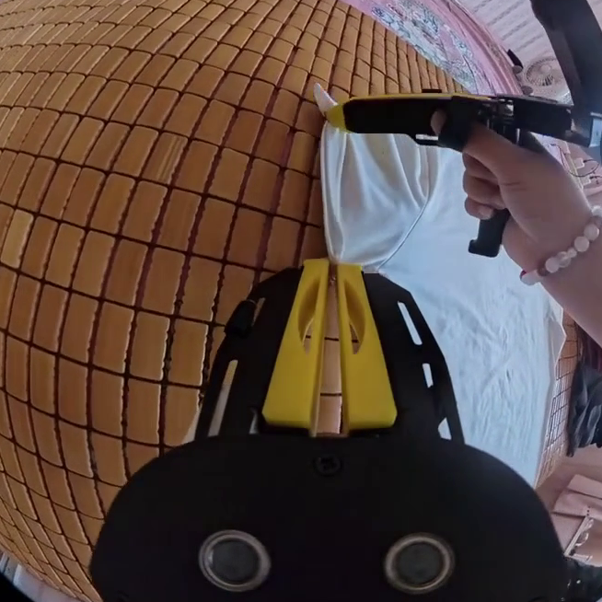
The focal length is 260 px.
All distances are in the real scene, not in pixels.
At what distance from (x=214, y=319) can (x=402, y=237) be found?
18.9cm

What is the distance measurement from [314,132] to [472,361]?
324 millimetres

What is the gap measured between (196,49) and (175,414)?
1.083 ft

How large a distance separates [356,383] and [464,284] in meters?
0.286

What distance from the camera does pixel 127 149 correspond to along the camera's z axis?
6.24 inches

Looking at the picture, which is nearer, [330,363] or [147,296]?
[147,296]

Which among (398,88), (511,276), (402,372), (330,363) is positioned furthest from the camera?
(511,276)

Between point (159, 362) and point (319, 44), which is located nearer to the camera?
point (159, 362)

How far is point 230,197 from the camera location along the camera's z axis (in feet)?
0.616

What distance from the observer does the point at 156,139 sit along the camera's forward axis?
0.167m

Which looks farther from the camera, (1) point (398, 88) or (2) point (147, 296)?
(1) point (398, 88)

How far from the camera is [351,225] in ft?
0.705

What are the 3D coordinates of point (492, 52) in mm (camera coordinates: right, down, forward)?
(776, -1029, 542)

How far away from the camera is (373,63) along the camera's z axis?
0.260 m

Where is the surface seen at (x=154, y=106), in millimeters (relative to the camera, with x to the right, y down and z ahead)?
(-135, -158, 164)

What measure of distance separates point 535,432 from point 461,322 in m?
0.388

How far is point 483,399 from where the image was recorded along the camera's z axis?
283 millimetres

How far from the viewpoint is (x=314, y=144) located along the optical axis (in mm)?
215

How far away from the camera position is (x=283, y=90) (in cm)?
20.4

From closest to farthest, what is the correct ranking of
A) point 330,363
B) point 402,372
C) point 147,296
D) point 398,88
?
point 402,372 < point 147,296 < point 330,363 < point 398,88

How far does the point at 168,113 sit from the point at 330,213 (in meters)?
0.168

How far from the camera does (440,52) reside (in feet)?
1.194

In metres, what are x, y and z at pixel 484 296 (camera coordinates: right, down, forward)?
(0.252, 0.002, 0.301)
